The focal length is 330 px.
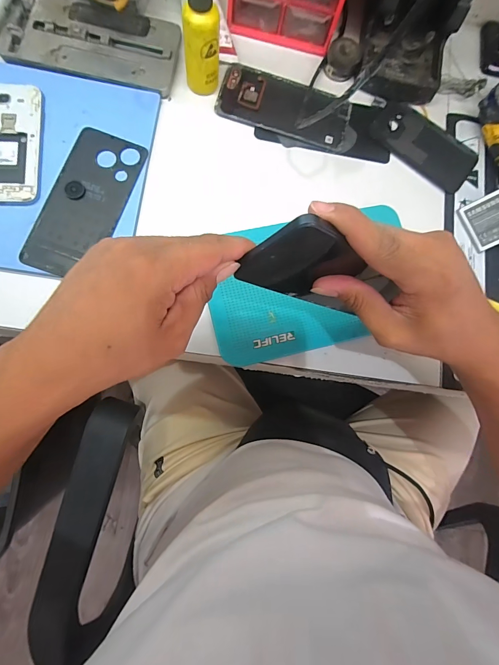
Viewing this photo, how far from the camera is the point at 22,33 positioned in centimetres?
34.4

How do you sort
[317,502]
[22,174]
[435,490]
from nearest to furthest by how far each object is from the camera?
[317,502] → [22,174] → [435,490]

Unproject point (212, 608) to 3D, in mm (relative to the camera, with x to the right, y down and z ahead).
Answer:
(-21, 158, 190)

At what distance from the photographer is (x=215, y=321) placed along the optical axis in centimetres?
33.3

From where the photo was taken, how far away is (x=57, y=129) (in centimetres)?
34.0

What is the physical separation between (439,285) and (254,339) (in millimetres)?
177

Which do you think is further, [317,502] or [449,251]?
[317,502]

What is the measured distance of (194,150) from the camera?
0.37m

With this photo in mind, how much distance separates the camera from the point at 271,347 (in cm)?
33.8

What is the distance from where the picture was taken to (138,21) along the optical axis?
1.187 feet

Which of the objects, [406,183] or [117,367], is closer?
[117,367]

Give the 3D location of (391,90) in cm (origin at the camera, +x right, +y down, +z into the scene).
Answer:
(16.4, -28.0, 38.3)

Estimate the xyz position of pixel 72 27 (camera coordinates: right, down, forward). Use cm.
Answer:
(-18.8, -32.4, 35.1)

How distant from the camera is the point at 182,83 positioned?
0.37 metres

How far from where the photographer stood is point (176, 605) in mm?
193

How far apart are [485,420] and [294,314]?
19.0cm

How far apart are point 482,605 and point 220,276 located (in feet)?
0.83

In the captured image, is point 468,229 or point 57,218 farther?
point 468,229

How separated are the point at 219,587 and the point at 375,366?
0.805 ft

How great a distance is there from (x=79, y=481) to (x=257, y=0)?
1.912 feet

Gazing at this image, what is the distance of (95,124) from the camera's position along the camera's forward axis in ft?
1.15

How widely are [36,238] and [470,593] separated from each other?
44.3cm

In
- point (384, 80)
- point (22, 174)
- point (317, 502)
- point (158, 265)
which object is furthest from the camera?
point (384, 80)
